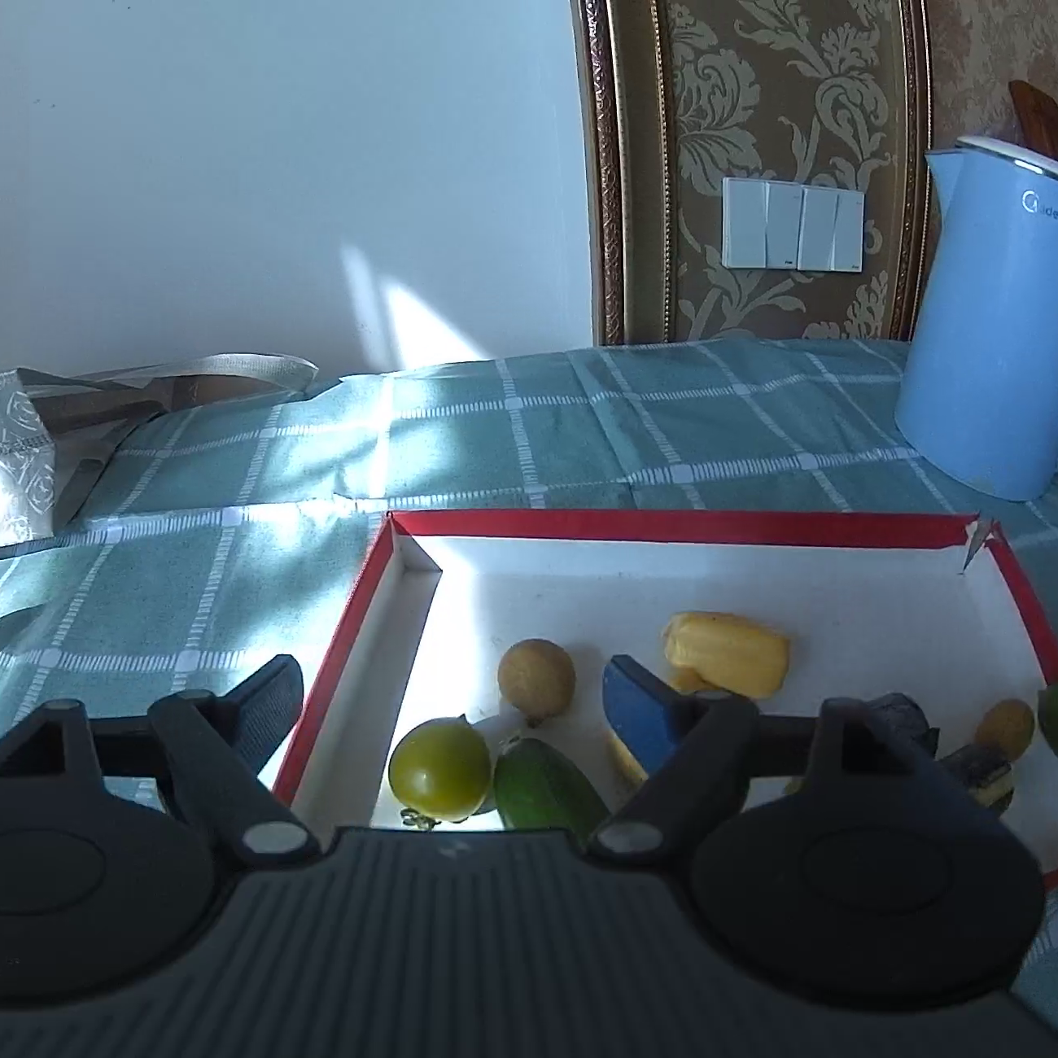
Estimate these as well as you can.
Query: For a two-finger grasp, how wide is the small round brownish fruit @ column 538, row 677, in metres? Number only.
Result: 0.029
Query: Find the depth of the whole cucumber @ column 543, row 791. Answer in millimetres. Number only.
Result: 174
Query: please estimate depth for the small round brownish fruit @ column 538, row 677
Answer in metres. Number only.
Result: 0.218
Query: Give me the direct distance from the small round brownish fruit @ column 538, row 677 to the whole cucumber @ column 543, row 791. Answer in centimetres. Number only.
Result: 5.1
